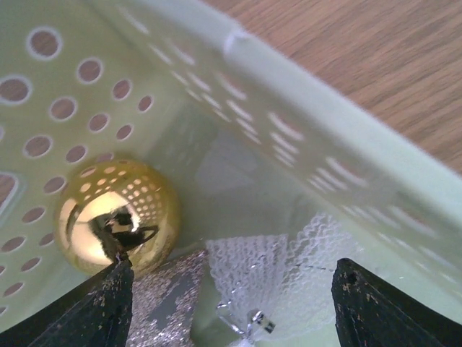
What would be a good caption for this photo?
A robot gripper reaches into a pale basket of shiny decorations.
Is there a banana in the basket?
No, there is no banana in the basket.
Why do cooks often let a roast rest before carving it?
Resting helps the meat hold on to its juices when it is cut.
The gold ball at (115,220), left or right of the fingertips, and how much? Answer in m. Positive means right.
-0.042
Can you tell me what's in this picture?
A pale plastic basket with holes in its sides holds a shiny gold ball, a glittery silvery item and some white netted material, with two dark gripper tips at the bottom edge.
